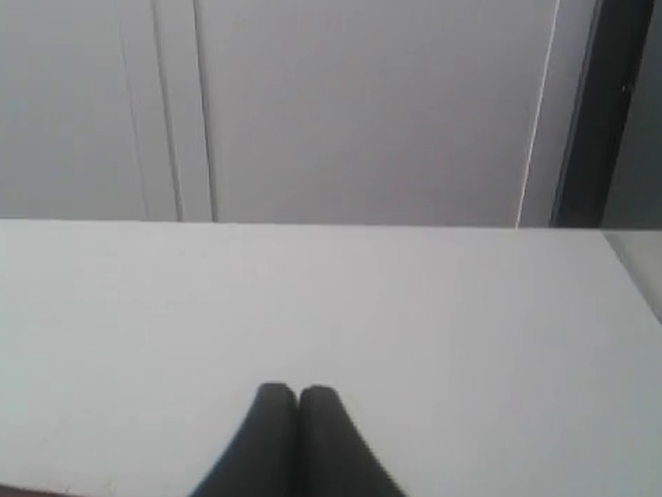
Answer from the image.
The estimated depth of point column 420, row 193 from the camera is 1026 mm.
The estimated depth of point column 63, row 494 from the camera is 432 mm.
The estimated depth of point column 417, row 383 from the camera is 549 mm.
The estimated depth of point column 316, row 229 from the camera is 764 mm.
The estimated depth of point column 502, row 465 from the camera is 481 mm.
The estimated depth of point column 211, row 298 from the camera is 649 mm.
